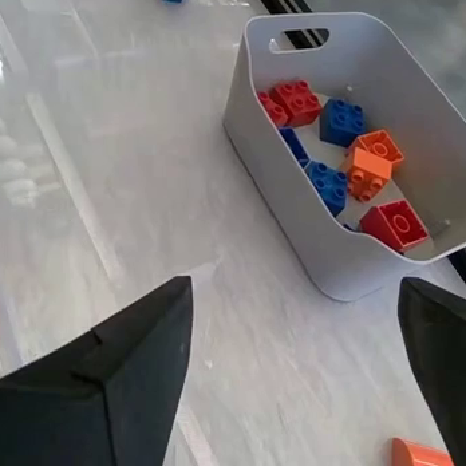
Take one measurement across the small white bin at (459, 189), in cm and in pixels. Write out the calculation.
Physical span ≈ 15.4 cm
Opposite edges: (261, 190), (437, 88)
Apparent span = sqrt((437 - 261)^2 + (190 - 88)^2) = 203 px
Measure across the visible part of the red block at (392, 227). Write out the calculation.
Physical span ≈ 3.4 cm
Opposite edges: (378, 206), (406, 248)
Apparent span = sqrt((406 - 378)^2 + (248 - 206)^2) = 50 px
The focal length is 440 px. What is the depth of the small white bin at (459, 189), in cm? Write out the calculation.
Depth = focal length * physical span / apparent span = 440 * 15.4 / 203 = 33.4 cm
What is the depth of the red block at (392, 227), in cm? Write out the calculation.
Depth = focal length * physical span / apparent span = 440 * 3.4 / 50 = 29.9 cm
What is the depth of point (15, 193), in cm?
26.1
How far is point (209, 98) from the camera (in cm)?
35.6
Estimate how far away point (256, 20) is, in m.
0.289
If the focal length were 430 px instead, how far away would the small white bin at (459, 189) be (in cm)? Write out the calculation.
Depth = focal length * physical span / apparent span = 430 * 15.4 / 203 = 32.6 cm
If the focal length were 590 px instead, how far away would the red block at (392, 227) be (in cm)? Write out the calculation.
Depth = focal length * physical span / apparent span = 590 * 3.4 / 50 = 40.1 cm
